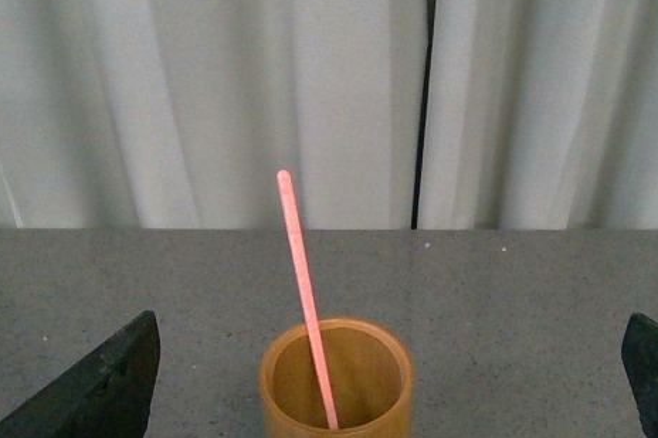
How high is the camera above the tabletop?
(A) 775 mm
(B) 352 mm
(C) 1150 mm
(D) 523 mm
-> B
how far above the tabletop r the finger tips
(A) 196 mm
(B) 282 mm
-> B
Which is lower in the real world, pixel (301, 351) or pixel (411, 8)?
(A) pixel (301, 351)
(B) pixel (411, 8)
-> A
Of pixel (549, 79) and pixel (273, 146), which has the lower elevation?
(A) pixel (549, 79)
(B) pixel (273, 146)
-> B
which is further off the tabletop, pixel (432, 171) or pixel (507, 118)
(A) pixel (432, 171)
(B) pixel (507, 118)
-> B
